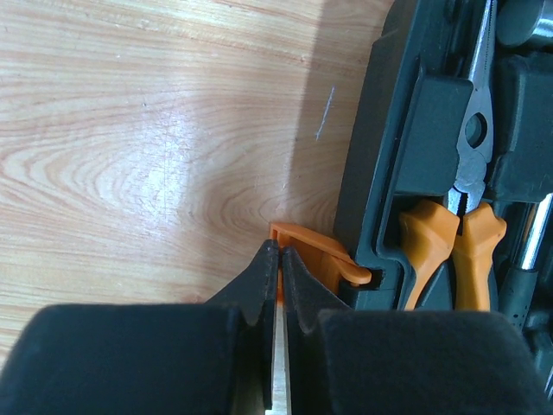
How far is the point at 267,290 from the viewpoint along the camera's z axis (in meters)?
0.093

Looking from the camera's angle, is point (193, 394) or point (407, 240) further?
point (407, 240)

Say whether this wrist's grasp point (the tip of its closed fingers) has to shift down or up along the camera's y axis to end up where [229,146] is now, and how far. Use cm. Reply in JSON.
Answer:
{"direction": "up", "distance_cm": 4.5}

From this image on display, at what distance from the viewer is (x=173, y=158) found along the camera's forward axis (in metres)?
0.139

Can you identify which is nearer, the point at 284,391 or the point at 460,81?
the point at 460,81

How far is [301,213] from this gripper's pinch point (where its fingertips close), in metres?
0.020

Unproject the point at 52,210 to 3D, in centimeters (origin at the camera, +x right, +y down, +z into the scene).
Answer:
(-9.4, 0.0, 13.7)

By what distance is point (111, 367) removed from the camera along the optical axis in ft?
0.099

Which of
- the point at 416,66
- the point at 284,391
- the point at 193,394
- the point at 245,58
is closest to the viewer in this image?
the point at 193,394

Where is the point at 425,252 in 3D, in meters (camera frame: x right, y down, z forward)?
(0.057, 0.017, 0.132)

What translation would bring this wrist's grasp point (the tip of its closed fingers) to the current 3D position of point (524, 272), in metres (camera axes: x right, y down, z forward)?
(0.113, 0.010, 0.004)

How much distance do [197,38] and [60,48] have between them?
0.163ft

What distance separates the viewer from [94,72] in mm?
126

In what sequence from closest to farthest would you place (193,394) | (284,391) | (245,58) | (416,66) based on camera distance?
(193,394), (416,66), (245,58), (284,391)

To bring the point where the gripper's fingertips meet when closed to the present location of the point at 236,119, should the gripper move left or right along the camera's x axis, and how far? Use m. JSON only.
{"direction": "left", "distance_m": 0.018}

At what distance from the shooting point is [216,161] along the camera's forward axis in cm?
14.2

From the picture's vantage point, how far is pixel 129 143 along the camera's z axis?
13.5 cm

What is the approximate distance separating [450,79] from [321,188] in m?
0.065

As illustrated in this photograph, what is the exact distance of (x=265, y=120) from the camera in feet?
0.461

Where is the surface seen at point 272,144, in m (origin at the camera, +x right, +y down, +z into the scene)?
(-0.004, -0.028, 0.143)

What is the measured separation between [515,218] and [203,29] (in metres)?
0.154

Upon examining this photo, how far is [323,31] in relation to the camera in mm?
134

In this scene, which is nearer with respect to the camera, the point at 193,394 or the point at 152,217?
the point at 193,394

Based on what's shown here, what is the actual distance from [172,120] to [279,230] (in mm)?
63

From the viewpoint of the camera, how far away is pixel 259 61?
5.27 inches

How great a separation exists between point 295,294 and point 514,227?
120 millimetres
